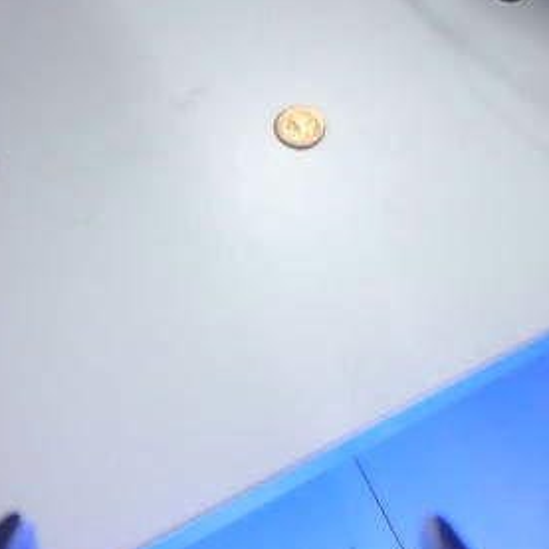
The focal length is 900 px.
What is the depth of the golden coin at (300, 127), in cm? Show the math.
Real size ≈ 2.0 cm
Opposite edges: (274, 127), (326, 127)
Size in the image = 326 - 274 = 52 px
Distance = focal length × real size / size in the image = 900 × 2.0 / 52 = 34.6 cm
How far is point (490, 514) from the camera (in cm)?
102.4
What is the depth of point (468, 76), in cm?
37.7
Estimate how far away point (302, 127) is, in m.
0.355
